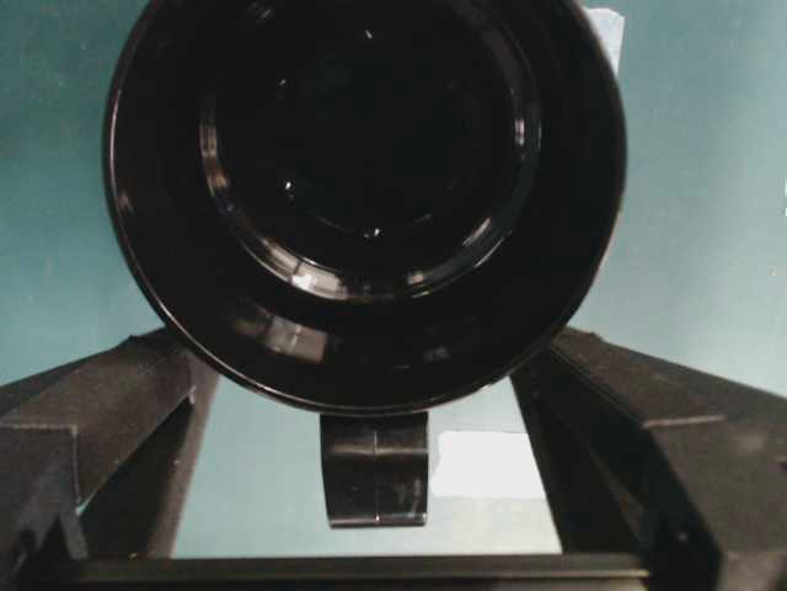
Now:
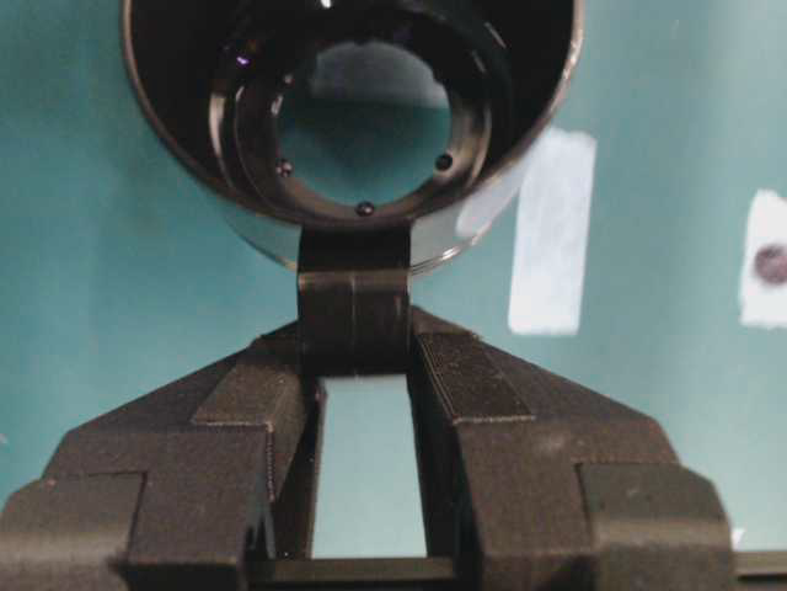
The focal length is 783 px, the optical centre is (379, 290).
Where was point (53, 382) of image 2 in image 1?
[20, 327]
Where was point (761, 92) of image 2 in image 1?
out of view
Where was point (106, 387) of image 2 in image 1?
[78, 330]
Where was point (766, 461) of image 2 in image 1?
out of view
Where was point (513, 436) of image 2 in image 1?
on the gripper
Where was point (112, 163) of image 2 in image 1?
[51, 80]
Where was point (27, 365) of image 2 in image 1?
out of view
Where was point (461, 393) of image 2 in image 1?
on the gripper
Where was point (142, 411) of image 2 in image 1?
on the gripper
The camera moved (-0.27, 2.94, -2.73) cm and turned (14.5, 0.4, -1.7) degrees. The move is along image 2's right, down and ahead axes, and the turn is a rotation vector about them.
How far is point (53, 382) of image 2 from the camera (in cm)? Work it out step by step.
In image 1: (20, 327)
Lens distortion: small
Without the rotation = (20, 327) rotated by (-14.5, -0.4, 1.7) degrees = (-7, 521)
Parallax in y = 521 - 382 = 139 px
Pixels from centre = 521 - 290 = 231 px
Depth = (focal length * move down - pixels from centre * move ahead) / parallax = (783 * 2.94 - 231 * (-2.73)) / 139 = (2302.02 - (-630.63)) / 139 = 2932.65 / 139 = 21.1 cm
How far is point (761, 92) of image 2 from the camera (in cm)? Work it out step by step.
In image 1: out of view, so can't triangulate
Estimated depth ≈ 19.7 cm
